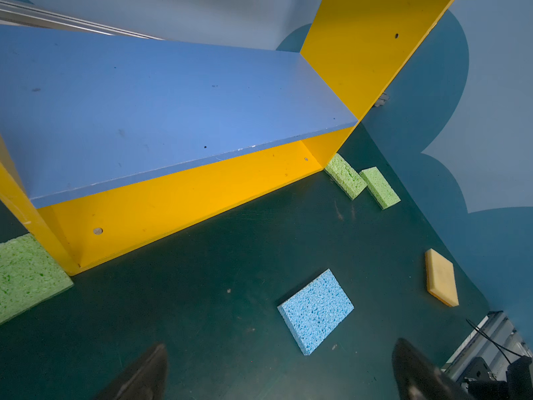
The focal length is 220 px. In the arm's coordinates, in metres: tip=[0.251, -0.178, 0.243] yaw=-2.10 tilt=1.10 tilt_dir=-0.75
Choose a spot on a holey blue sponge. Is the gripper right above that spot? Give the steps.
Holey blue sponge: pixel (316, 309)
Spot straight below the gripper: (198, 371)
Gap right in the picture ≈ 0.164 m
Gap up in the picture ≈ 0.078 m
Picture right, in the arm's axes = (cos(yaw), sin(yaw)) = (cos(-2.10), sin(-2.10)) = (-0.505, -0.863)
Picture up, in the arm's axes = (-sin(yaw), cos(yaw)) = (0.863, -0.505)
Move = gap right × picture right + gap up × picture up = 0.164 × (-0.505, -0.863) + 0.078 × (0.863, -0.505) = (-0.016, -0.181) m
Target = tip + move = (0.251, -0.178) + (-0.016, -0.181) = (0.235, -0.359) m
Distance to move = √((-0.016)² + (-0.181)²) = 0.182 m
Lined up (within 0.02 m)? 0.182 ≥ 0.02, so no
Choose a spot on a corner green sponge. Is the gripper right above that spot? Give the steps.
Corner green sponge: pixel (14, 275)
Spot straight below the gripper: (198, 371)
Gap right in the picture ≈ -0.200 m
Gap up in the picture ≈ 0.077 m
Picture right, in the arm's axes = (cos(yaw), sin(yaw)) = (cos(-2.10), sin(-2.10)) = (-0.505, -0.863)
Picture up, in the arm's axes = (-sin(yaw), cos(yaw)) = (0.863, -0.505)
Move = gap right × picture right + gap up × picture up = -0.200 × (-0.505, -0.863) + 0.077 × (0.863, -0.505) = (0.167, 0.134) m
Target = tip + move = (0.251, -0.178) + (0.167, 0.134) = (0.418, -0.044) m
Distance to move = √(0.167² + 0.134²) = 0.214 m
Lined up (within 0.02 m)? 0.214 ≥ 0.02, so no
